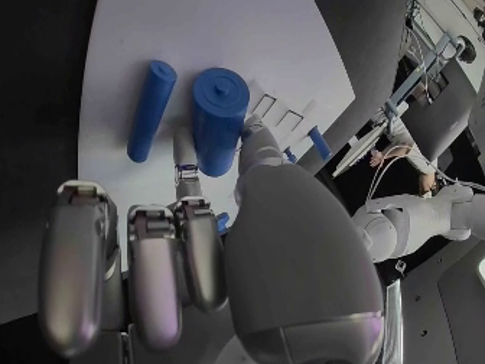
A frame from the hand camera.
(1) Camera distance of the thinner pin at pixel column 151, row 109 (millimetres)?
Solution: The depth is 90 millimetres.
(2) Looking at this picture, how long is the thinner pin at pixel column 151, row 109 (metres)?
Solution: 0.051 metres end to end.
